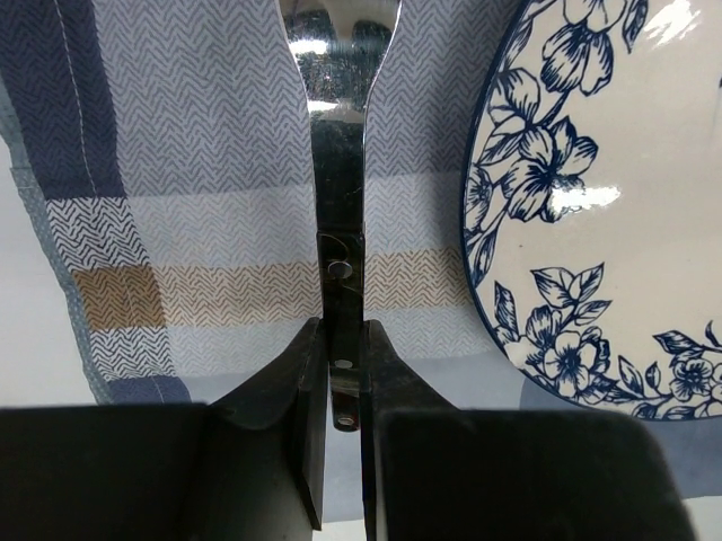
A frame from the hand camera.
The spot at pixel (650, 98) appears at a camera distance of 0.142 m.
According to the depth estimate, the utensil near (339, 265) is 0.116 m from the camera.
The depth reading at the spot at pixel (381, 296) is 0.171 m.
